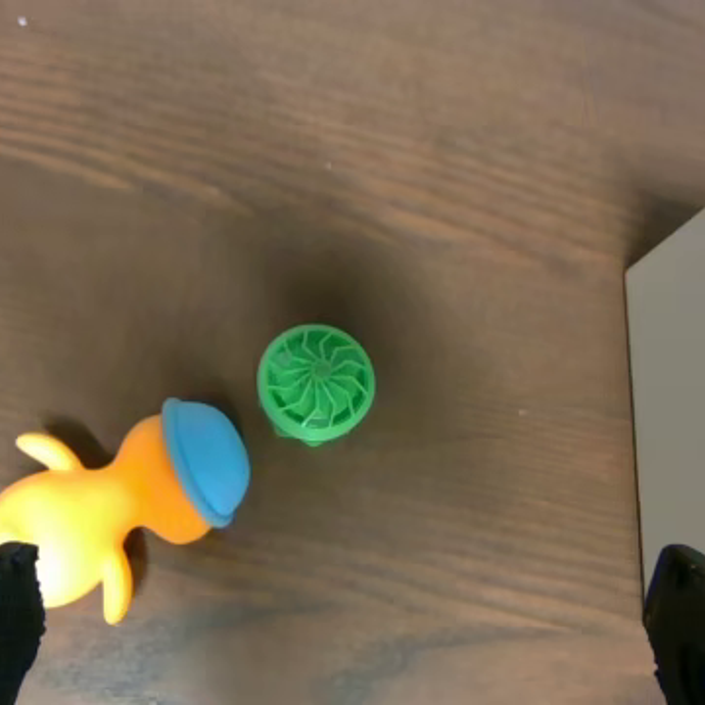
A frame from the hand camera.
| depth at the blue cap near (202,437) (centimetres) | 24 |
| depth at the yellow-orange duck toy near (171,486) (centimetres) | 24 |
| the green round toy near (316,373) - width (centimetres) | 5 |
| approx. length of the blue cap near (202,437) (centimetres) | 5 |
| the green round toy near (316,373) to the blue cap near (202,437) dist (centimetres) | 6 |
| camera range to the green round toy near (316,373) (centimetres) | 28 |
